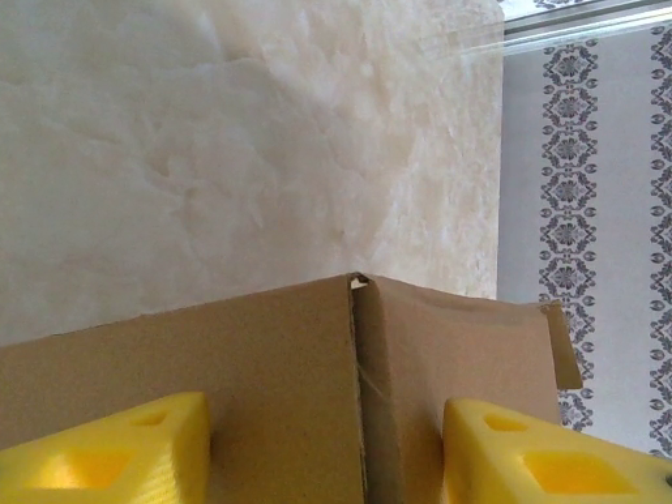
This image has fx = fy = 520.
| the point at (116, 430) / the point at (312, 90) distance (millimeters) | 284 |
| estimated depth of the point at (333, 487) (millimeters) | 79 |
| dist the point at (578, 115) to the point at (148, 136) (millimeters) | 659 |
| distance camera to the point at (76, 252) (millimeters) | 198 |
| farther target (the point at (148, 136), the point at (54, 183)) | point at (148, 136) |
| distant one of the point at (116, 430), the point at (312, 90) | point at (312, 90) |
